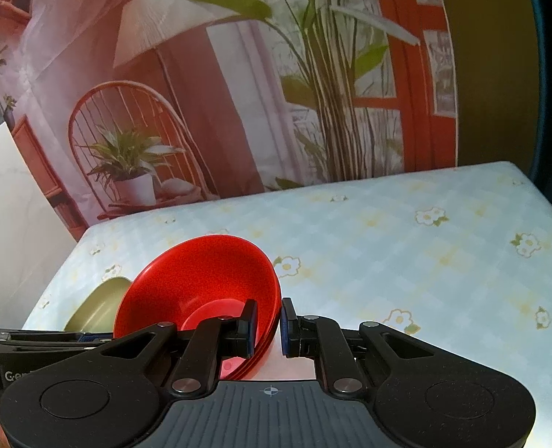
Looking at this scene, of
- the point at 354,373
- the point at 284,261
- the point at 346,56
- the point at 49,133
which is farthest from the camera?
the point at 49,133

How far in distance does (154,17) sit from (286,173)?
41.3 cm

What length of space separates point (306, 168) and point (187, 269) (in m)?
0.389

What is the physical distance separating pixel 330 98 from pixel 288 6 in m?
0.174

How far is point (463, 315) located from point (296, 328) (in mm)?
202

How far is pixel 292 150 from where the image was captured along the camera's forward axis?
50.7 cm

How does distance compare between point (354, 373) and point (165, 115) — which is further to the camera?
point (165, 115)

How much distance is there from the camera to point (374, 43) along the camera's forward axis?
34.0 centimetres

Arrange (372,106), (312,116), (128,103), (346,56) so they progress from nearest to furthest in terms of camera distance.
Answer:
1. (346,56)
2. (372,106)
3. (312,116)
4. (128,103)

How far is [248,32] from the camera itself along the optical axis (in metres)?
0.371

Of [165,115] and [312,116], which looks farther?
[165,115]

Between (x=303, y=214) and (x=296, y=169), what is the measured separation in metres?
0.163

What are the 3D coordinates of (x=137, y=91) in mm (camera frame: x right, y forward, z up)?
(-280, 470, 278)

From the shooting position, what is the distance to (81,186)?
0.688 m

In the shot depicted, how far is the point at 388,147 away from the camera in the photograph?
44.0cm

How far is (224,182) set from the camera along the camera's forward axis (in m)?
0.592

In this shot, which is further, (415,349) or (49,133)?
(49,133)

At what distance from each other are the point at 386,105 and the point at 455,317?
34.3 centimetres

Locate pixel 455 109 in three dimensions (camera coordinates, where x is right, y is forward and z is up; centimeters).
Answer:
(30.5, 36.5, 19.8)

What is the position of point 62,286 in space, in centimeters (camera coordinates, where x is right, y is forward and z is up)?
(-44.5, 43.7, -12.2)

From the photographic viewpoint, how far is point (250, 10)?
0.344m

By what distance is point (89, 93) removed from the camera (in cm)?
48.0

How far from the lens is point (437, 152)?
41.9 centimetres
